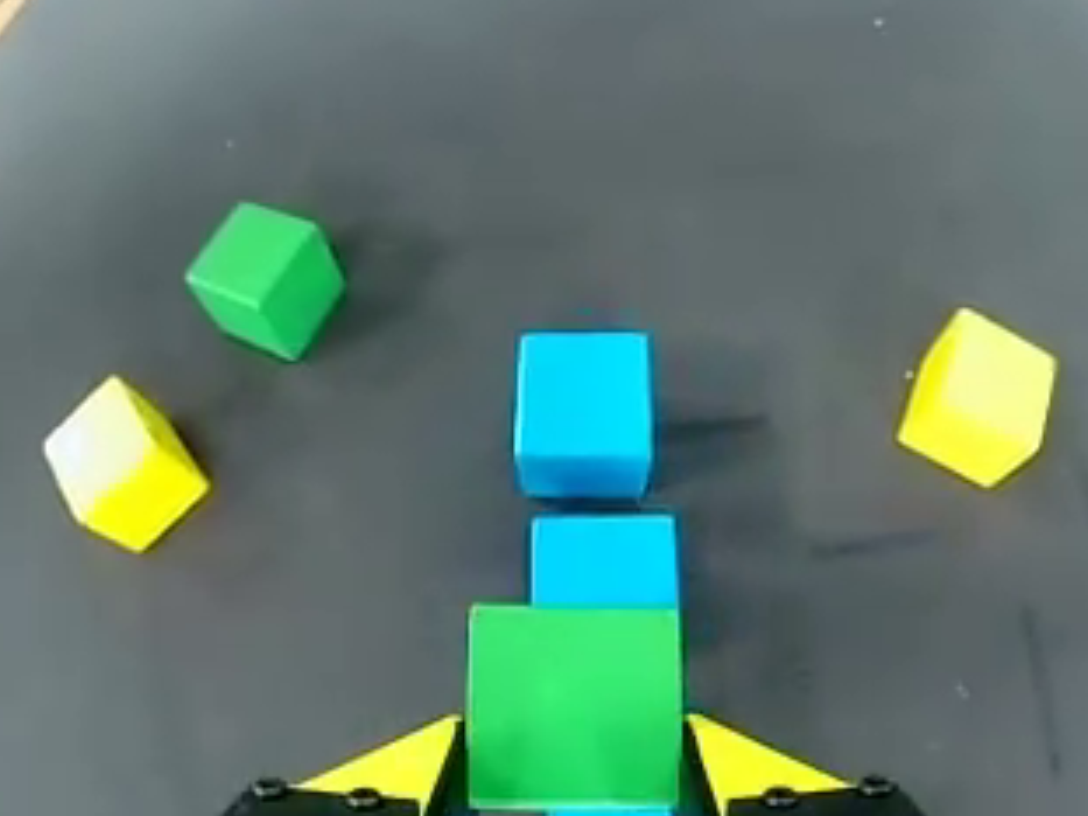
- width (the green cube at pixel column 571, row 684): 3.1 cm
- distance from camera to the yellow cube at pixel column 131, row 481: 16.0 cm
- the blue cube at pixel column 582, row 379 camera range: 16.5 cm
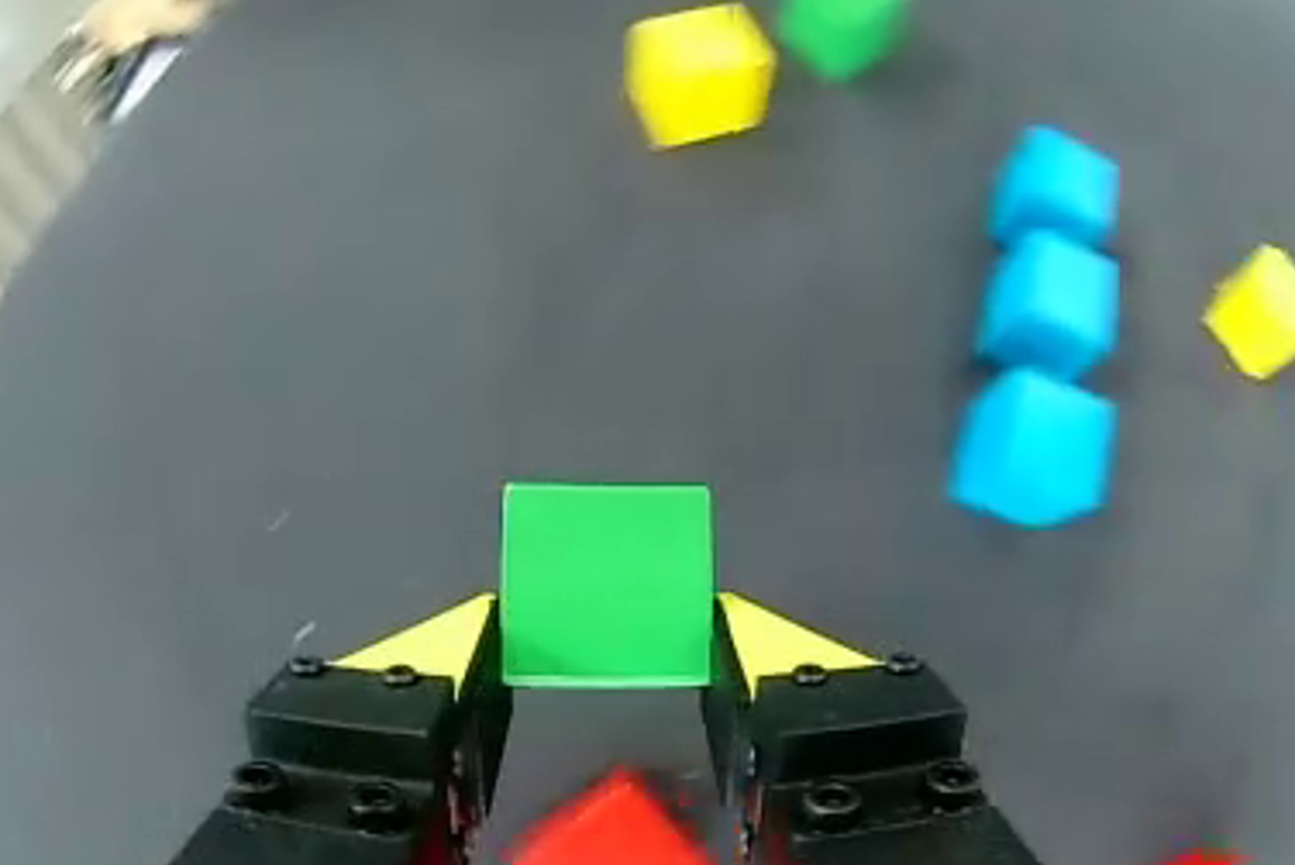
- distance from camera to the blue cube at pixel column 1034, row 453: 15.7 cm
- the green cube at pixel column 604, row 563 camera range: 10.5 cm
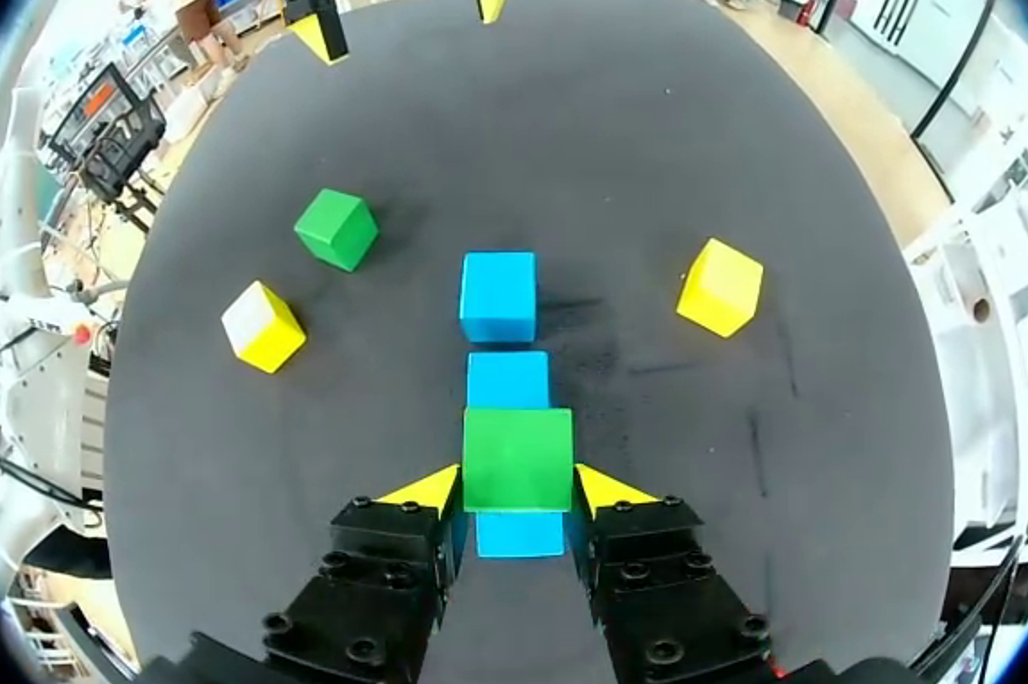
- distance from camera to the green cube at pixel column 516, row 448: 10.4 cm
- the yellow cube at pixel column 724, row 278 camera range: 15.2 cm
